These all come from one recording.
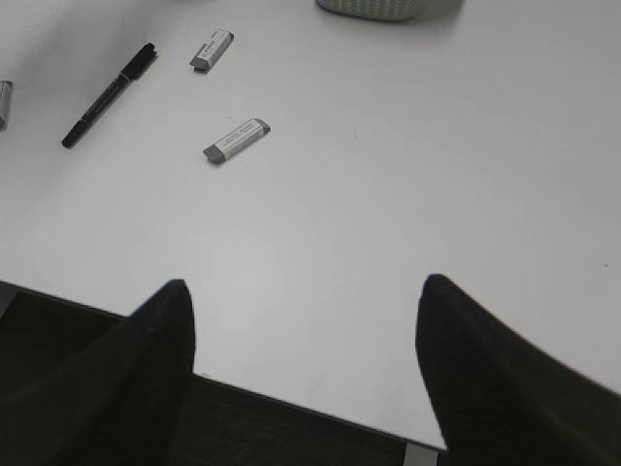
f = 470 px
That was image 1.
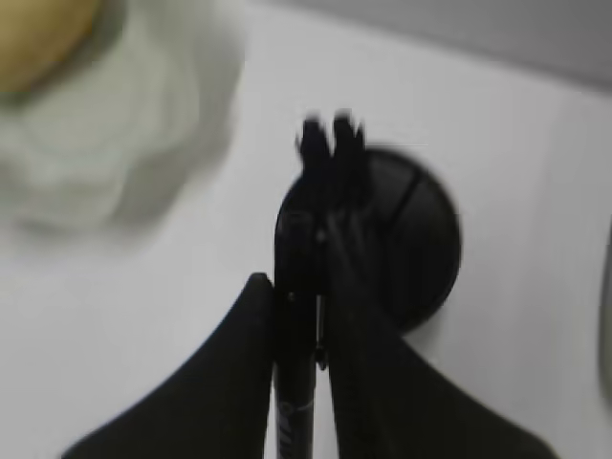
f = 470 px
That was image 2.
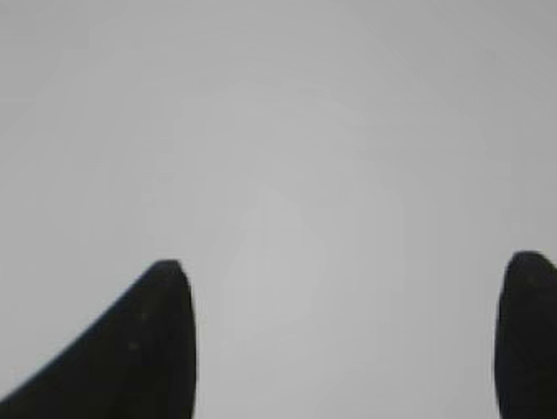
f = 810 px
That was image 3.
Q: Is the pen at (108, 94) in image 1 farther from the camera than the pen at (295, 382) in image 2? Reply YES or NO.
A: YES
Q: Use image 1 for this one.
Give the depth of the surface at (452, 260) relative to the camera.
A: 36.3 cm
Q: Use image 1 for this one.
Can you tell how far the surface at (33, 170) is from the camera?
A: 41.3 cm
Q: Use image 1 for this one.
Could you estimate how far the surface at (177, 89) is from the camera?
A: 46.0 cm
